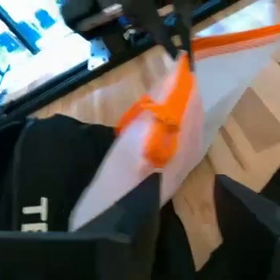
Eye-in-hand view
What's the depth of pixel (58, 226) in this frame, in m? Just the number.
0.309

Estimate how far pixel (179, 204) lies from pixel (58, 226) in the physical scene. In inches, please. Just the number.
5.8

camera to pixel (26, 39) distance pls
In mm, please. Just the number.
3188

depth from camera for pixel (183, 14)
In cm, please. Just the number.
23.7

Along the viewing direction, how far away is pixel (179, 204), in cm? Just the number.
31.0

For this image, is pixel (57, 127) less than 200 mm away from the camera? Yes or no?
No.

